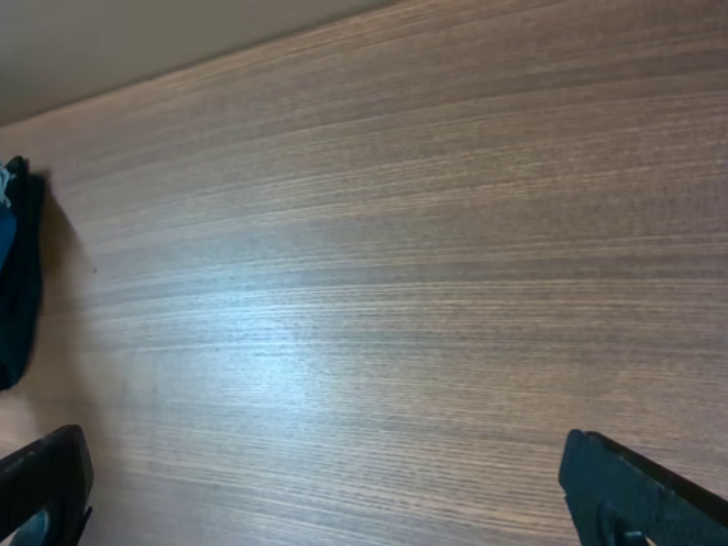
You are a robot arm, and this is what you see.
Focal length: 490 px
| closer to viewer pixel [693, 399] vs pixel [278, 445] | Pixel [693, 399] |
| pixel [294, 88] distance from viewpoint | 42.3 cm |
| pixel [621, 363] depth | 29.1 cm |
